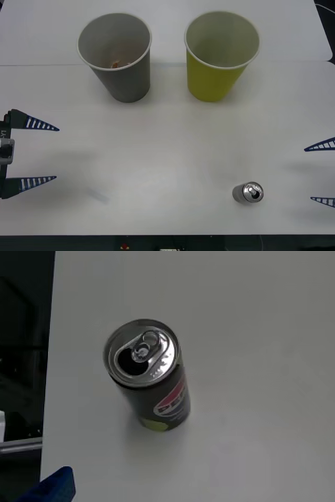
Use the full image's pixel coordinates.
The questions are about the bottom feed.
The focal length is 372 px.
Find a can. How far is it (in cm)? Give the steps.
Position in the image: (149, 376)
Edge pixels: (122, 389), (182, 359)
Size in pixels = sqrt((182 - 122)**2 + (389 - 359)**2) = 67 px
True size ~ 4.4 cm
Depth = focal length * true size / size in pixels = 372 * 4.4 / 67 = 24.4 cm
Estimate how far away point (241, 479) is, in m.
0.306
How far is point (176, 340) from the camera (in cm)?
24.9
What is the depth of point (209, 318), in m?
0.379
